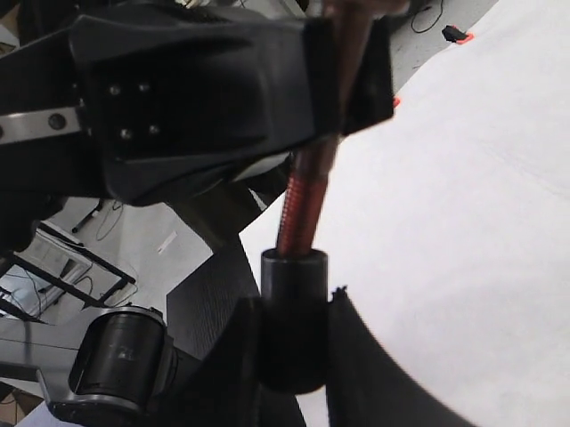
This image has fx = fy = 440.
How far does the camera sit from the point at <541, 376>? I need it in centimeters. 30.5
How far does the camera sit from the point at <512, 270>? I need it in centimeters. 36.6
How far does the camera sit from the point at <140, 218>? I need it in centimeters. 333.1
How far does the camera sit from the point at <234, 334>? I need it in centimeters. 9.6
How far does the camera sit from the point at <213, 326>? I need it in centimeters. 58.2
How far does the camera sit from the point at <316, 60>? I need it in centimeters. 7.6
